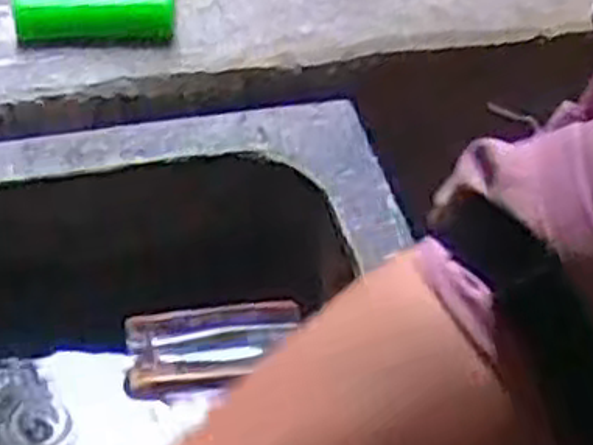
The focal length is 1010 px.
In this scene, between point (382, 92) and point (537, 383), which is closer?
point (537, 383)

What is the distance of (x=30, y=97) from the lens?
639mm

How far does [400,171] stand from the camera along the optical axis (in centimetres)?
73.0

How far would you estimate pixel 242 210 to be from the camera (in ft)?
2.205

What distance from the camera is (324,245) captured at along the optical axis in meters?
0.684

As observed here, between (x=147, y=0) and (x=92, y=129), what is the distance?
3.76 inches

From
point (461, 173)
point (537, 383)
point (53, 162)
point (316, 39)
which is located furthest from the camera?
point (316, 39)

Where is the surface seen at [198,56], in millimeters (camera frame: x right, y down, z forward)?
(-64, -109, 664)

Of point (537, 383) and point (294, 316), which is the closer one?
point (537, 383)

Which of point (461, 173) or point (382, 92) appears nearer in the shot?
point (461, 173)

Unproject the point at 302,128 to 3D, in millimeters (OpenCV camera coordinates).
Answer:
(3, -61, 655)

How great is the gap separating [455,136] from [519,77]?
57 millimetres

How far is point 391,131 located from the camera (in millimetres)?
712

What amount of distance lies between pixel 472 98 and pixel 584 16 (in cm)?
8.9

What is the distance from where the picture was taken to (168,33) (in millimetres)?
668

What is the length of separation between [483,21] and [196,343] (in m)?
0.288

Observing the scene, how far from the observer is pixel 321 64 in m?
0.674

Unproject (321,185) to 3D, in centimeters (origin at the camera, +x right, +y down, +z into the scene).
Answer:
(1.4, -2.2, 62.2)

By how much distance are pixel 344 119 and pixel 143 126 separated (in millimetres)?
129

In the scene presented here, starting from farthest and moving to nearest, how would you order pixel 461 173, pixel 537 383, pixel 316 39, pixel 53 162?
pixel 316 39 → pixel 53 162 → pixel 461 173 → pixel 537 383

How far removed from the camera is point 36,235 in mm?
644

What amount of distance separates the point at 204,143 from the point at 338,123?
0.287ft

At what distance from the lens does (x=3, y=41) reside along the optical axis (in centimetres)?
66.4
